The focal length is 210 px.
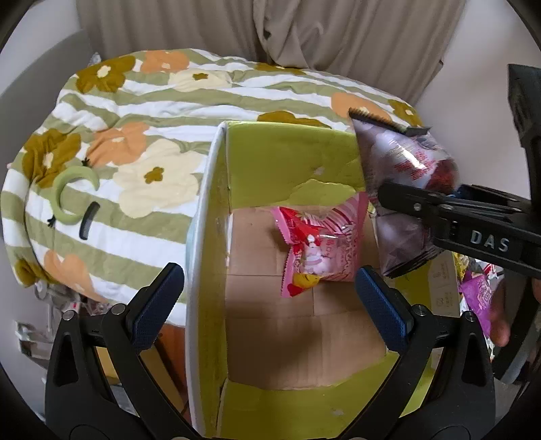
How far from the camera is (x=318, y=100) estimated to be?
2.383ft

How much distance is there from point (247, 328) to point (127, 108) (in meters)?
0.827

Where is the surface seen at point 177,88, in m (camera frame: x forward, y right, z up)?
(0.628, -0.346, 0.447)

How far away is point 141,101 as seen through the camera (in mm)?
603

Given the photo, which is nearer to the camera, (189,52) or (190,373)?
(190,373)

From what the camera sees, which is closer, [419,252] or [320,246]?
[419,252]

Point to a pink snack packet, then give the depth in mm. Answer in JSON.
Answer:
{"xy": [318, 250], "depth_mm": 206}

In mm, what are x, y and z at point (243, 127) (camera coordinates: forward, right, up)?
(198, -27, 81)

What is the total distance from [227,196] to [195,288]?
0.452ft

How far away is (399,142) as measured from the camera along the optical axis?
0.121m

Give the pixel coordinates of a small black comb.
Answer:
(89,220)

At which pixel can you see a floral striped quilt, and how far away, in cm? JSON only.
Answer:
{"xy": [135, 141], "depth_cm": 54.8}

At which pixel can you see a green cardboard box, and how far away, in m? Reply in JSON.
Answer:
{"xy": [210, 202], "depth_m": 0.164}

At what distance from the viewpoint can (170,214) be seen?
0.470m

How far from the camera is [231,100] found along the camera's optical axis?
65.6 cm

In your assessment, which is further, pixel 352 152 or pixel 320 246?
pixel 352 152

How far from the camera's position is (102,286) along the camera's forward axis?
37.7 centimetres

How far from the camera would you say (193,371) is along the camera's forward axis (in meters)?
0.094

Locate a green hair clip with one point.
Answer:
(56, 195)

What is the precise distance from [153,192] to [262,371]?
0.483 metres

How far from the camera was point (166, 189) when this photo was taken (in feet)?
1.632

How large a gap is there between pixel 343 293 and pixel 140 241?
0.446 metres
